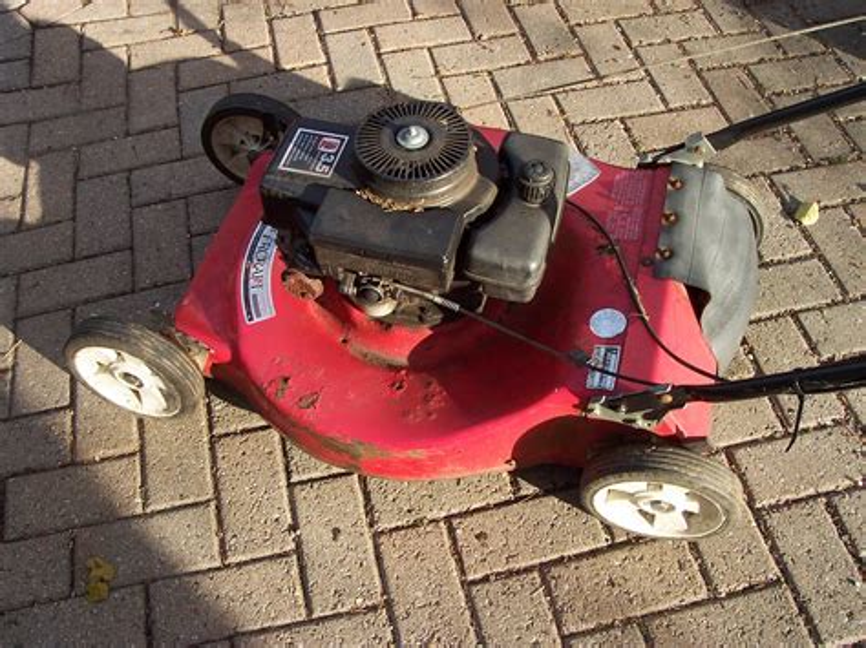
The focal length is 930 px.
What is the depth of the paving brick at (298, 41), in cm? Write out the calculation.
Edges: (293, 16), (301, 66)
Actual size ≈ 18.0 cm
Size in pixels = √((301 − 293)² + (66 − 16)²) = 51 px
Depth = focal length × actual size ÷ size in pixels = 930 × 18.0 ÷ 51 = 328.2 cm
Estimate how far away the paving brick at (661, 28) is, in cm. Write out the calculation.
Edges: (625, 33), (709, 23)
Actual size ≈ 30.4 cm
Size in pixels = √((709 − 625)² + (33 − 23)²) = 85 px
Depth = focal length × actual size ÷ size in pixels = 930 × 30.4 ÷ 85 = 332.6 cm
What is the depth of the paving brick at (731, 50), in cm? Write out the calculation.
Edges: (672, 63), (777, 38)
Actual size ≈ 37.9 cm
Size in pixels = √((777 − 672)² + (63 − 38)²) = 108 px
Depth = focal length × actual size ÷ size in pixels = 930 × 37.9 ÷ 108 = 326.4 cm
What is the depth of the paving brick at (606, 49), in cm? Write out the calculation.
Edges: (594, 23), (618, 72)
Actual size ≈ 19.3 cm
Size in pixels = √((618 − 594)² + (72 − 23)²) = 55 px
Depth = focal length × actual size ÷ size in pixels = 930 × 19.3 ÷ 55 = 326.3 cm
